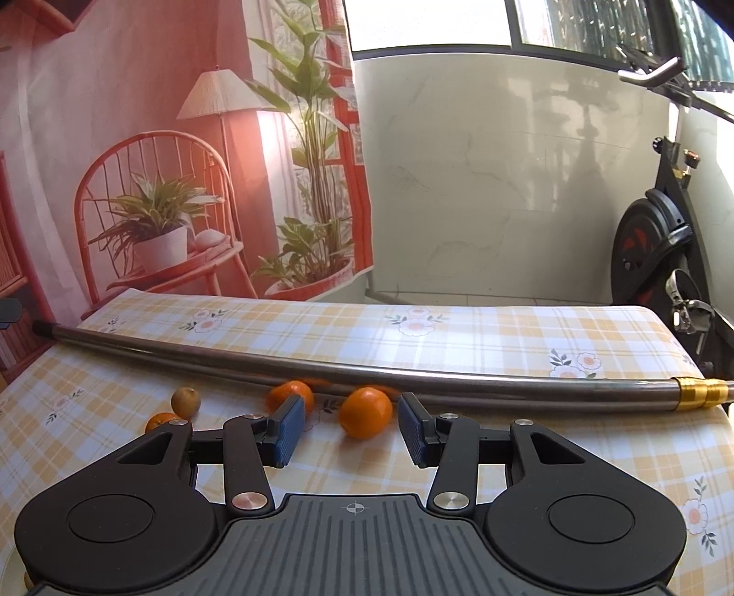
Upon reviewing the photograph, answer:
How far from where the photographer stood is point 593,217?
104.8cm

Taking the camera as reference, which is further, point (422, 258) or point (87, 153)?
point (422, 258)

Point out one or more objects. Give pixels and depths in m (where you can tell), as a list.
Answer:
- small greenish-brown fruit (185, 401): 0.272 m
- exercise bike (661, 256)
- long steel pole (413, 383): 0.256 m

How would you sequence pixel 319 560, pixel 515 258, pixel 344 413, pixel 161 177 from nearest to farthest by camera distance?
pixel 319 560
pixel 344 413
pixel 161 177
pixel 515 258

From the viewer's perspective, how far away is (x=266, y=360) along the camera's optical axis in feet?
0.981

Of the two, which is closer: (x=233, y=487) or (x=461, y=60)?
(x=233, y=487)

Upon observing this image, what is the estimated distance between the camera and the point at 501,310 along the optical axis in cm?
38.2

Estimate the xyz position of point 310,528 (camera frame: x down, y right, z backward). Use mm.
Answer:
(35, -7, -49)

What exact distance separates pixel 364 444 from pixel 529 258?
1243mm

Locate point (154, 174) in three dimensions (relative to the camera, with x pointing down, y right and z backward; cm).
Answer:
(-33.7, -45.1, -64.2)

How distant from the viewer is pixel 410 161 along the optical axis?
1156mm

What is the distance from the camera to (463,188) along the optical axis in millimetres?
1160

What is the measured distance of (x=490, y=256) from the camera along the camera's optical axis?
1.259m

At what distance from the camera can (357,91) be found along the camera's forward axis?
105.7cm

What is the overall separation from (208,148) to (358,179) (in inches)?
20.76

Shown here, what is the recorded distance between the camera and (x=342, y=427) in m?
0.246

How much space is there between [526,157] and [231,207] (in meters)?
1.024

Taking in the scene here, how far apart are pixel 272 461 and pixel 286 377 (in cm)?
20.0
